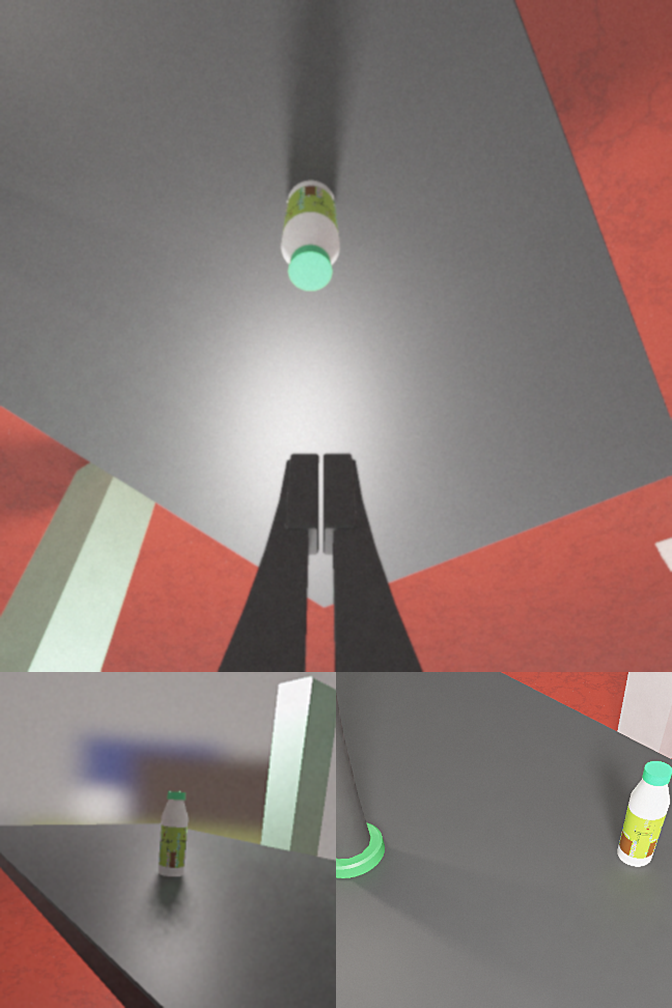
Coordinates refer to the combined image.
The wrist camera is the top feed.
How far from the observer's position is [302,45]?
359 mm

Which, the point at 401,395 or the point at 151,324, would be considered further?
the point at 401,395

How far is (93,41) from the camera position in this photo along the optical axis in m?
0.351

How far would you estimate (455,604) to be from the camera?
250.1 cm

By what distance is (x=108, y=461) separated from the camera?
627 millimetres

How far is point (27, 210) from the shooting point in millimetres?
424

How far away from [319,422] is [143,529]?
1.217m

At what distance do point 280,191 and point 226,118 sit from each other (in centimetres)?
7.5

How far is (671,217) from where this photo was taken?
1249mm

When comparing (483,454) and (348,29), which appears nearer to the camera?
(348,29)

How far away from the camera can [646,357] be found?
0.558 m

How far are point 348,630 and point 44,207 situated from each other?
470mm

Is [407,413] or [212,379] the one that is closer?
[212,379]

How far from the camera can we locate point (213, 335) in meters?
0.513

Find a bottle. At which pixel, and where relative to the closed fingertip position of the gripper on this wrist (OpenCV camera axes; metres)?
(310, 235), offset (-0.015, -0.107, 0.208)

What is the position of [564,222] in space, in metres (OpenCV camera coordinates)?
(0.228, -0.113, 0.452)

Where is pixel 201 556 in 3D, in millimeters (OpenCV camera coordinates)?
(-628, 1033, 2125)

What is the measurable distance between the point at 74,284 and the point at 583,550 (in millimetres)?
2558
